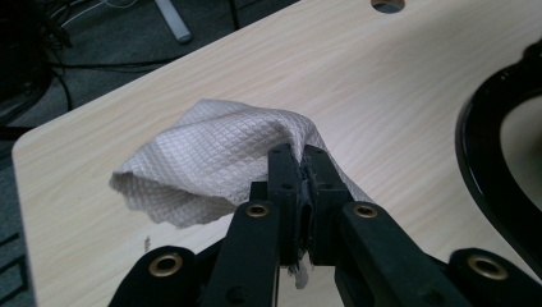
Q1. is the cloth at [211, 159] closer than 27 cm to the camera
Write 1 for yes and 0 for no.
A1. 1

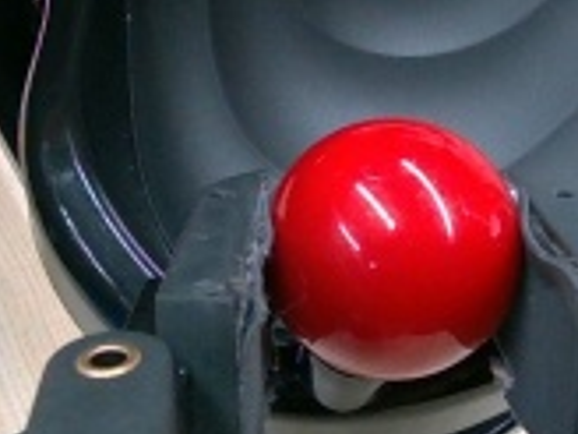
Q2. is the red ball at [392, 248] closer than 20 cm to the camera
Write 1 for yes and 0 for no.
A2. 1

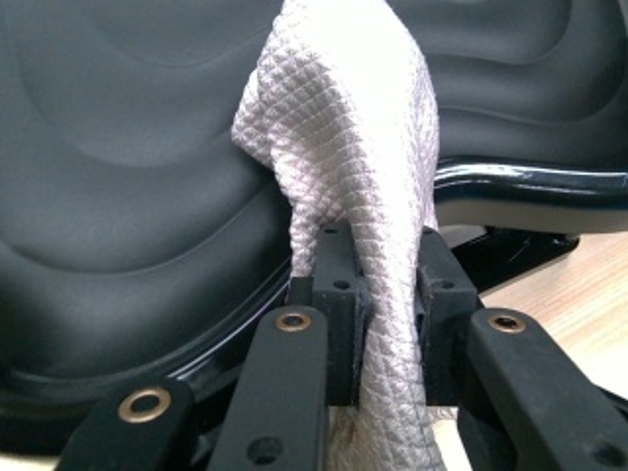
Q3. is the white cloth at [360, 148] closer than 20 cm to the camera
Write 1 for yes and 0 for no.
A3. 1

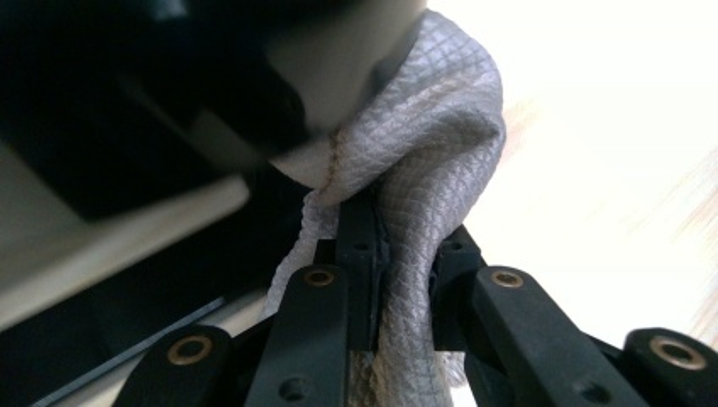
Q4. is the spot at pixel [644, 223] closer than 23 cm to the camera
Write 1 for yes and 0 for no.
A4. 1

